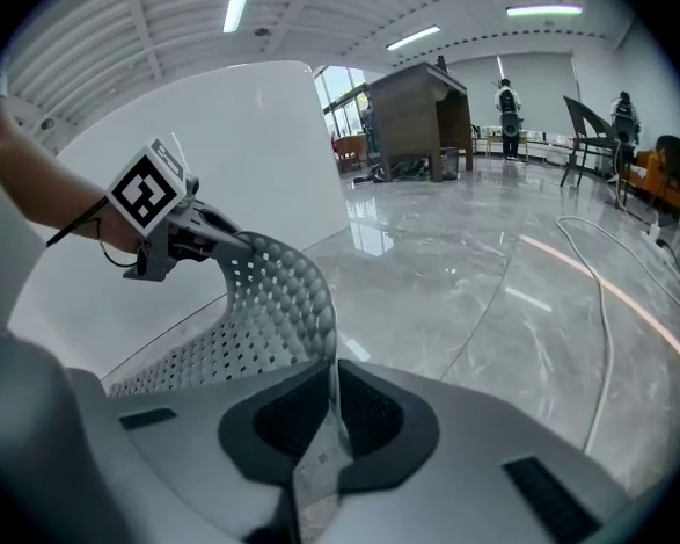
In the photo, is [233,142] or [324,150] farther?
[324,150]

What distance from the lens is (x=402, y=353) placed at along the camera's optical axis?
8.27 inches

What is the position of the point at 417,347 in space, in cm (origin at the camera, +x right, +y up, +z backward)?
(10.3, -9.9, -21.1)

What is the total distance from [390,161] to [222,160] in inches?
48.24

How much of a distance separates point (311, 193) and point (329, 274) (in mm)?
275

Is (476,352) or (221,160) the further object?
(221,160)

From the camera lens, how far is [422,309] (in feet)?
0.853

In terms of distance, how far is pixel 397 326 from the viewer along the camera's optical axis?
0.806ft

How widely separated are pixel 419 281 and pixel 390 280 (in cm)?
5.5

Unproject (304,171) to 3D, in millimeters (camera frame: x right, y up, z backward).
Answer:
(-104, 297, -465)

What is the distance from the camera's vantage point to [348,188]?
137.3 centimetres

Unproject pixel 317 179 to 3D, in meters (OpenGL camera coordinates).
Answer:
(-0.066, 0.286, -0.498)

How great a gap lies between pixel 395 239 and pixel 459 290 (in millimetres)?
236

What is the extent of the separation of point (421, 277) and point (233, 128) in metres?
0.551

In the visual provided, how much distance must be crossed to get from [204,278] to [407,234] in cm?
57.0

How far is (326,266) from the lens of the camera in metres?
0.432

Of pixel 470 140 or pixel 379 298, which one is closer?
pixel 379 298

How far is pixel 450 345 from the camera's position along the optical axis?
0.654ft

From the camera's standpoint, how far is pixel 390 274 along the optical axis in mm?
348

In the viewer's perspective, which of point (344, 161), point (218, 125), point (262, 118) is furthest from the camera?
point (344, 161)

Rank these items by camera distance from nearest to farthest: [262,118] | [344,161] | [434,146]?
1. [262,118]
2. [434,146]
3. [344,161]

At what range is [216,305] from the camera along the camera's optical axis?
0.403 meters

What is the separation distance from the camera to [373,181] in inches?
53.40
